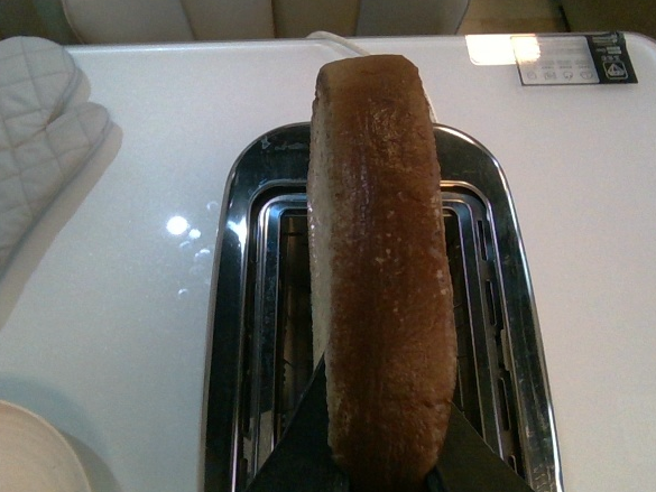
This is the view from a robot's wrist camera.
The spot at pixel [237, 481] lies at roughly 18 cm from the camera.
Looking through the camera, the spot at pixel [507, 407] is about 20 cm away.
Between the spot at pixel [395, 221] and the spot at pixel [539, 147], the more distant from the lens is the spot at pixel [539, 147].
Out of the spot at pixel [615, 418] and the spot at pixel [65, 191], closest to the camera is the spot at pixel [615, 418].
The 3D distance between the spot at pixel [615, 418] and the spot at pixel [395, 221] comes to 41 cm.
